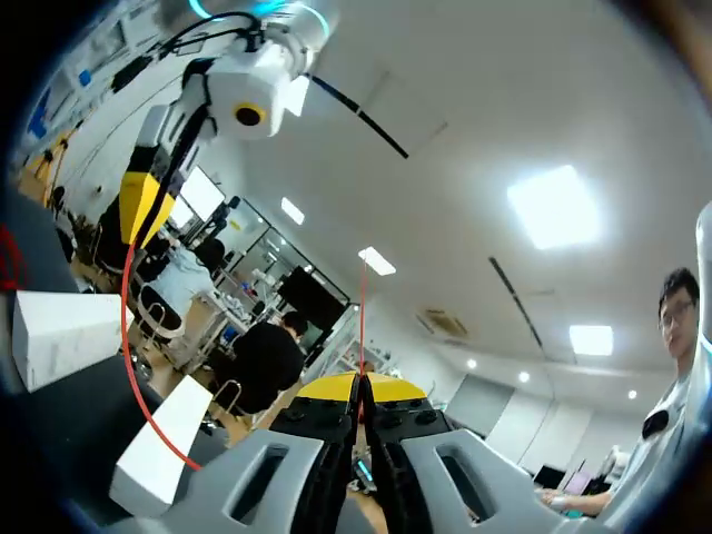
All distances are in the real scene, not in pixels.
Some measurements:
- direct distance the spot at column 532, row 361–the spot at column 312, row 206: 458 cm
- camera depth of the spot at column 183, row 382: 27 cm
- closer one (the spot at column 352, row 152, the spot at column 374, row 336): The spot at column 352, row 152
